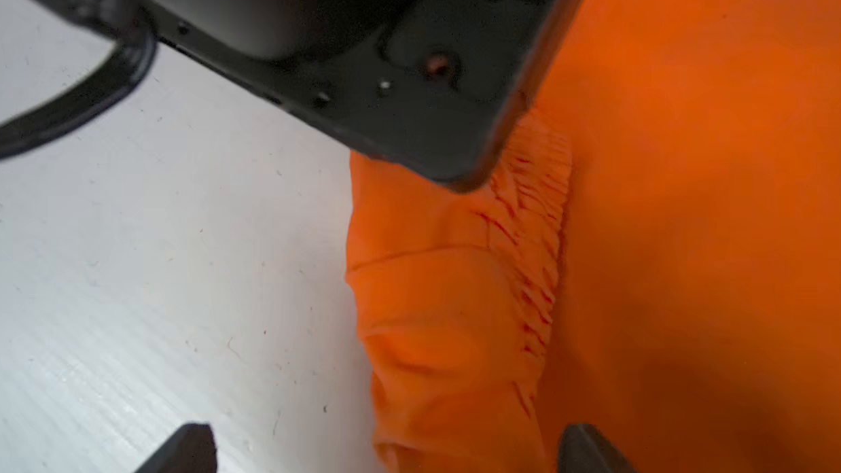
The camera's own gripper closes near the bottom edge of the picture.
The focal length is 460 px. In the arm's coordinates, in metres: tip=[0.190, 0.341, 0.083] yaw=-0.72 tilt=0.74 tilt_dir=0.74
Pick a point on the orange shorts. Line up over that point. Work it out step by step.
Orange shorts: at (789, 206)
Where the gripper would land: (378, 431)
Offset right in the picture ≈ 0.171 m
Offset up in the picture ≈ 0.067 m
Picture right, in the arm's axes = (cos(yaw), sin(yaw)) = (cos(-0.72), sin(-0.72)) = (0.752, -0.659)
Picture up, in the arm's axes = (-sin(yaw), cos(yaw)) = (0.659, 0.752)
Move = offset right × picture right + offset up × picture up = 0.171 × (0.752, -0.659) + 0.067 × (0.659, 0.752) = (0.173, -0.062) m
New position = tip + move = (0.190, 0.341) + (0.173, -0.062) = (0.363, 0.279) m
Length of the move = √(0.173² + (-0.062)²) = 0.184 m
Already lined up (within 0.02 m)? 0.184 ≥ 0.02, so no
